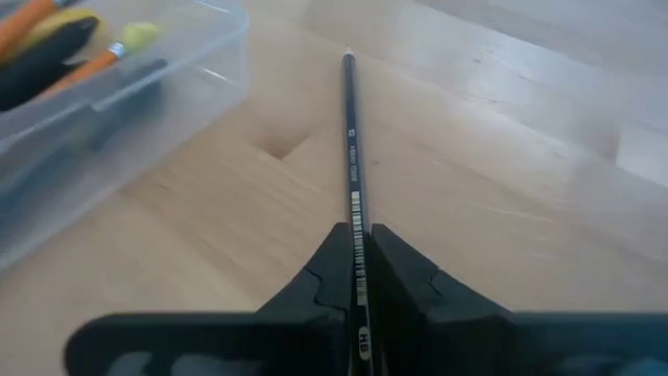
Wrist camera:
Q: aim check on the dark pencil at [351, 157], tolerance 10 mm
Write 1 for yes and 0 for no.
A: 0
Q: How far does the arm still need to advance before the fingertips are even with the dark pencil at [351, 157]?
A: About 22 mm.
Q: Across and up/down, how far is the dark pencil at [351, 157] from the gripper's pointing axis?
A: 4 mm left, 23 mm up.
